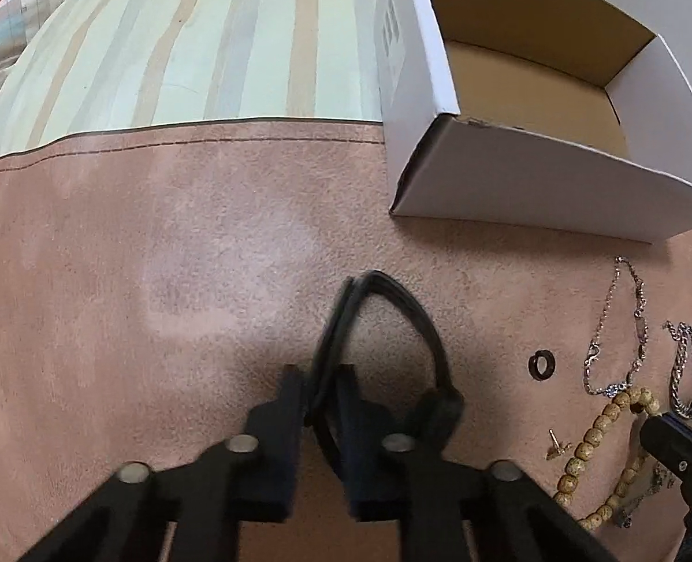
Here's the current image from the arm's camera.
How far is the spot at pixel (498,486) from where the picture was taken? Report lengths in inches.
2.5 inches.

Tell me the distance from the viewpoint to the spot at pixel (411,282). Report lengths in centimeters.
13.9 centimeters from the camera.

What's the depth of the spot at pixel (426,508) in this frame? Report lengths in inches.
Roughly 2.3 inches.

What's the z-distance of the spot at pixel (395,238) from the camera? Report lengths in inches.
Looks like 5.6 inches.

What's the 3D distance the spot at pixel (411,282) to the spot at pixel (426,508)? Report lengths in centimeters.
That's roughly 9.2 centimeters.

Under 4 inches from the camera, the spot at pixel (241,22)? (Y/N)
N.

